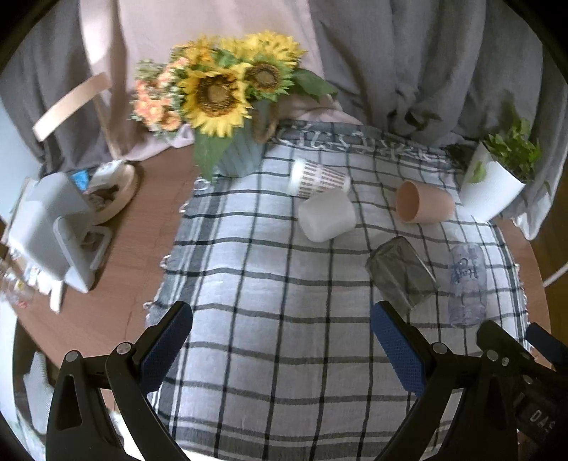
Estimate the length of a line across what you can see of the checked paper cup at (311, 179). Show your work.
Real span ≈ 9.9 cm
Edge pixels: (289, 175), (350, 188)
Apparent span = √((350 − 289)² + (188 − 175)²) = 62 px
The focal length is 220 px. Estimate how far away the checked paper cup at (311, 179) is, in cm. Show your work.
Distance from the camera = focal length × real span ÷ apparent span = 220 × 9.9 ÷ 62 = 35.1 cm
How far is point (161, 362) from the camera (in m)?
0.07
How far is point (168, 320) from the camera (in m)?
0.08
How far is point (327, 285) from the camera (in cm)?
28.9
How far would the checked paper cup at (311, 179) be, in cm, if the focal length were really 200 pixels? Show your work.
Distance from the camera = focal length × real span ÷ apparent span = 200 × 9.9 ÷ 62 = 31.9 cm
